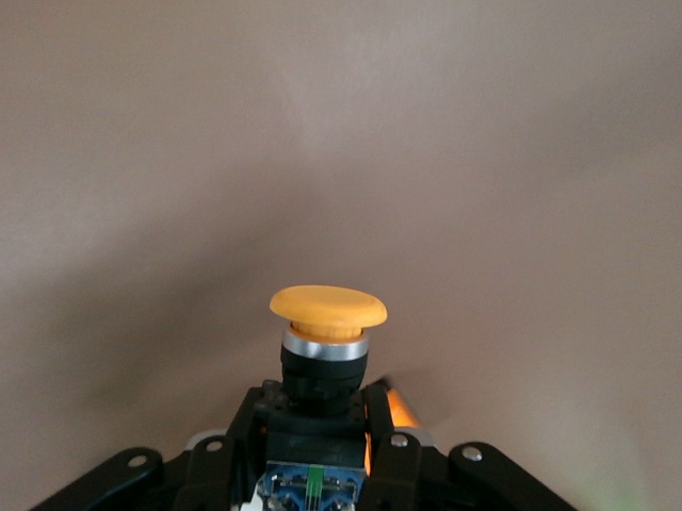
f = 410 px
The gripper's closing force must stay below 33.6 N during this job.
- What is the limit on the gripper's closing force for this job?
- The closing force must stay below 33.6 N.
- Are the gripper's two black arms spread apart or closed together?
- Spread apart
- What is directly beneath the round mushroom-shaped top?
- A shiny silver ring is directly beneath it, above a black base.
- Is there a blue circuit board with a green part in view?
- Yes, at the bottom.
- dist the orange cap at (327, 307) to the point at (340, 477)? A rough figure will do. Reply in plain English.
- 6 centimeters or so.
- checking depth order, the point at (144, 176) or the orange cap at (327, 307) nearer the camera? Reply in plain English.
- The closer one is the orange cap at (327, 307).
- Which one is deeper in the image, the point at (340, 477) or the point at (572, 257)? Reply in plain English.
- The point at (572, 257) sits farther back.
